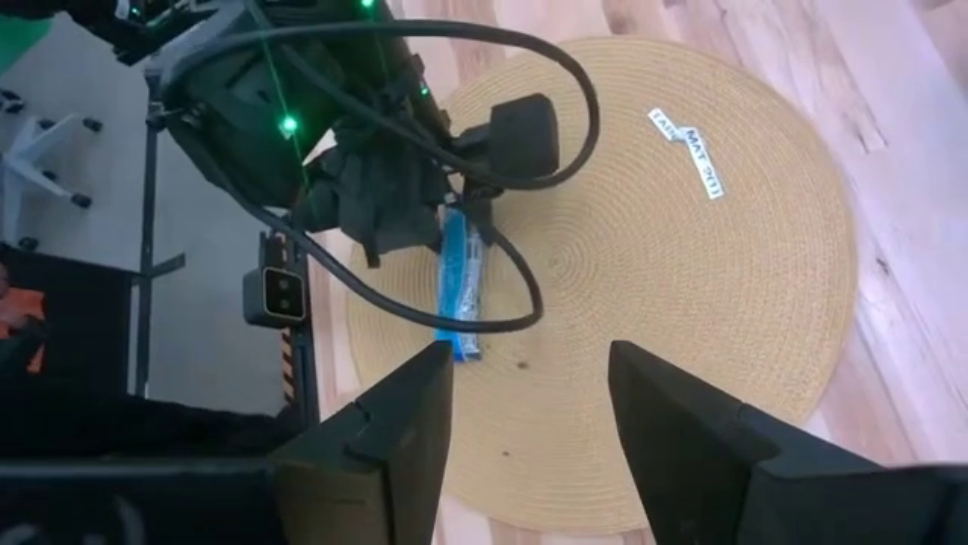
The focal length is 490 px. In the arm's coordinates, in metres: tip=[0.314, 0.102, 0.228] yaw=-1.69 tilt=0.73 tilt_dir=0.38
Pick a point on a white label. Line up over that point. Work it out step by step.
White label: at (684, 135)
Going straight down, the gripper lands at: (649, 393)
Offset right in the picture ≈ 0.038 m
Offset up in the picture ≈ 0.179 m
Picture right, in the arm's axes = (cos(yaw), sin(yaw)) = (cos(-1.69), sin(-1.69)) = (-0.119, -0.993)
Picture up, in the arm's axes = (-sin(yaw), cos(yaw)) = (0.993, -0.119)
Move = offset right · picture right + offset up · picture up = 0.038 · (-0.119, -0.993) + 0.179 · (0.993, -0.119) = (0.173, -0.059) m
New position = tip + move = (0.314, 0.102) + (0.173, -0.059) = (0.487, 0.043) m
Distance to move = √(0.173² + (-0.059)²) = 0.183 m
Lined up before moving (within 0.02 m)? 0.183 ≥ 0.02, so no
